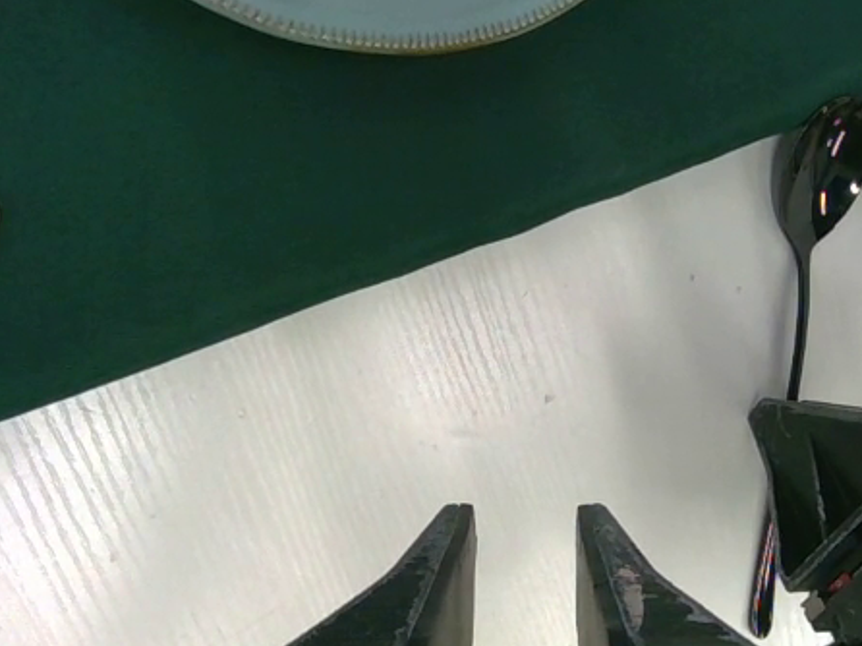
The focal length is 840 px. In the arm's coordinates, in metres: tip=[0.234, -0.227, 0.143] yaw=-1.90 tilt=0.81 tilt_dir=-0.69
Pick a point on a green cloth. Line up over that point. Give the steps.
Green cloth: pixel (229, 169)
Going straight down, the gripper lands at: (386, 418)
Offset right in the picture: about -0.045 m
Offset up in the picture: about 0.076 m
Picture right, in the arm's axes = (cos(yaw), sin(yaw)) = (cos(-1.90), sin(-1.90)) = (-0.323, -0.946)
Picture up, in the arm's axes = (-sin(yaw), cos(yaw)) = (0.946, -0.323)
Move = offset right * picture right + offset up * picture up = -0.045 * (-0.323, -0.946) + 0.076 * (0.946, -0.323) = (0.086, 0.018) m
Target = tip + move = (0.234, -0.227) + (0.086, 0.018) = (0.320, -0.209) m
Distance to move = sqrt(0.086^2 + 0.018^2) = 0.088 m
Lined up before the move (within 0.02 m)? 0.088 >= 0.02, so no
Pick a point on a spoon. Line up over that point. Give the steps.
Spoon: pixel (826, 153)
Going straight down, the gripper lands at: (386, 418)
Offset right in the picture: about 0.158 m
Offset up in the picture: about 0.089 m
Picture right, in the arm's axes = (cos(yaw), sin(yaw)) = (cos(-1.90), sin(-1.90)) = (-0.323, -0.946)
Picture up, in the arm's axes = (-sin(yaw), cos(yaw)) = (0.946, -0.323)
Move = offset right * picture right + offset up * picture up = 0.158 * (-0.323, -0.946) + 0.089 * (0.946, -0.323) = (0.033, -0.178) m
Target = tip + move = (0.234, -0.227) + (0.033, -0.178) = (0.267, -0.405) m
Distance to move = sqrt(0.033^2 + (-0.178)^2) = 0.181 m
Lined up before the move (within 0.02 m)? 0.181 >= 0.02, so no
